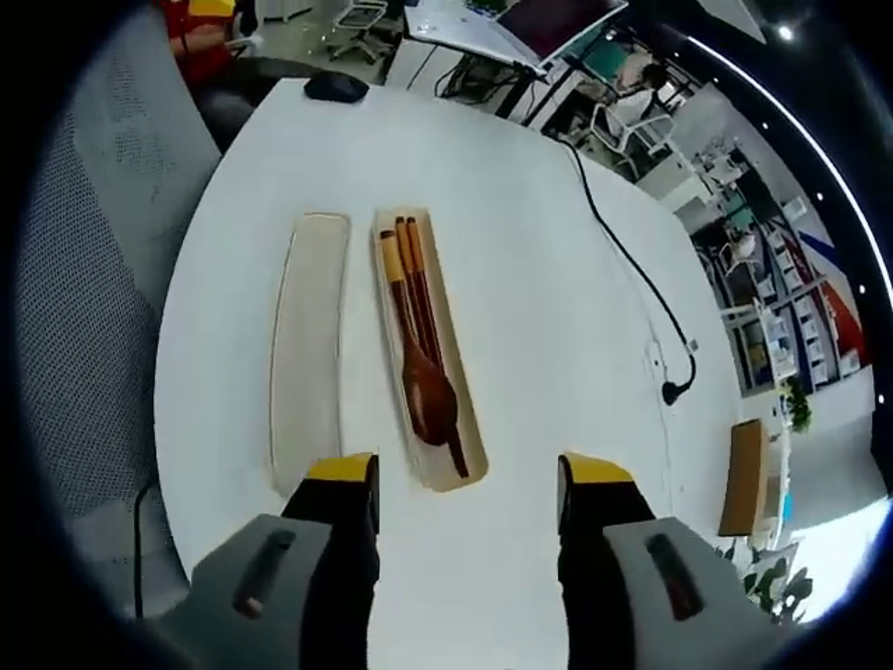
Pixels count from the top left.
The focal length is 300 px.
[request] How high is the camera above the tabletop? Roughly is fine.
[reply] 22 centimetres
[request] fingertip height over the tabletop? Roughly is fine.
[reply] 10 centimetres
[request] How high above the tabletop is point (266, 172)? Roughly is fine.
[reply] 0 centimetres
